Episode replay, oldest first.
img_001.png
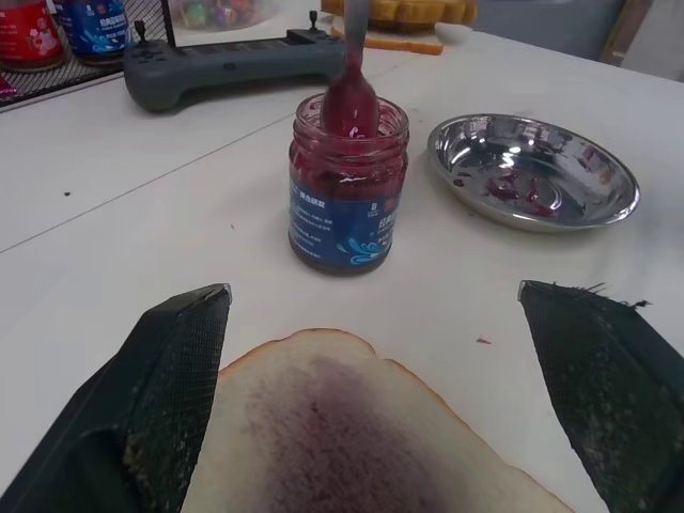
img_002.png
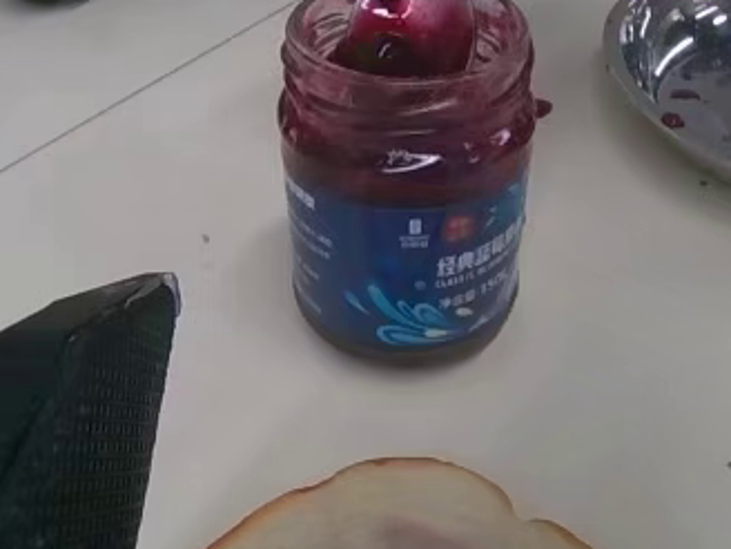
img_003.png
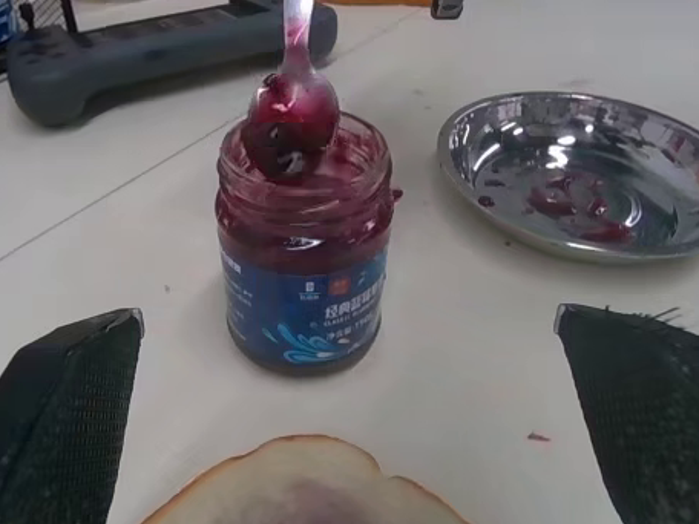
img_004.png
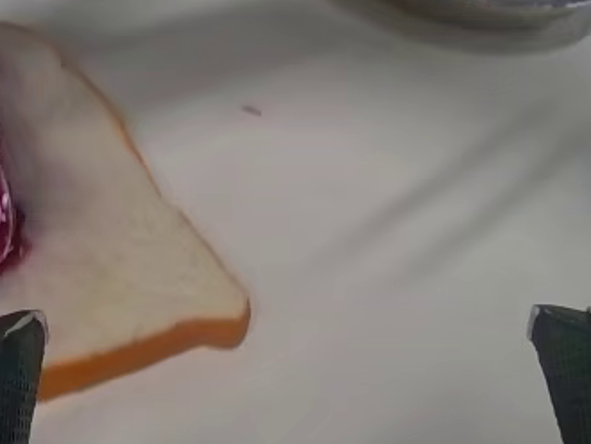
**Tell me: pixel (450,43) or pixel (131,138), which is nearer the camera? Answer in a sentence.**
Comparing how far pixel (450,43) and pixel (131,138) are from the camera, the nearer is pixel (131,138).

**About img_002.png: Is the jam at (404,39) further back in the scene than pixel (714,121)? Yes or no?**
no

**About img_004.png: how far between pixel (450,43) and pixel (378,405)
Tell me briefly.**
As the crow flies, pixel (450,43) to pixel (378,405) is 0.174 meters.

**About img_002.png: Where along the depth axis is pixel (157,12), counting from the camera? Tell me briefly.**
Looking through the camera, pixel (157,12) is about 0.361 meters away.

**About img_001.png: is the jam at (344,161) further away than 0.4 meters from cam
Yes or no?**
no

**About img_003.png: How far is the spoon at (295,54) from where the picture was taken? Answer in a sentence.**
The z-distance from the camera to the spoon at (295,54) is 0.186 meters.

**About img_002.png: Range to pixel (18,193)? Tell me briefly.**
Pixel (18,193) has a depth from the camera of 0.279 meters.

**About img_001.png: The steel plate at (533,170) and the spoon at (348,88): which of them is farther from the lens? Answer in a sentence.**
Of the steel plate at (533,170) and the spoon at (348,88), the one farther from the camera is the steel plate.

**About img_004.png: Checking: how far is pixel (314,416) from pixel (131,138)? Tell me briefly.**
The straight-line distance between pixel (314,416) and pixel (131,138) is 0.101 meters.

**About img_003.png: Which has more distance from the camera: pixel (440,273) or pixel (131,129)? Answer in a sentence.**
When pixel (131,129) and pixel (440,273) are compared by camera distance, the farther is pixel (131,129).

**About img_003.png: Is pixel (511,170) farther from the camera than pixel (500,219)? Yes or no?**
yes

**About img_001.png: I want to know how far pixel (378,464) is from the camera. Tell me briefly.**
Pixel (378,464) sits 0.152 meters from the camera.

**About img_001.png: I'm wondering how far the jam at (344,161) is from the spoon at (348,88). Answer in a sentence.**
The vector from the spoon at (348,88) to the jam at (344,161) has a length of 0.030 meters.

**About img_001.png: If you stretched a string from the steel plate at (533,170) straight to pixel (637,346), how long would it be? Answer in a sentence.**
Between the steel plate at (533,170) and pixel (637,346), the distance is 0.292 meters.

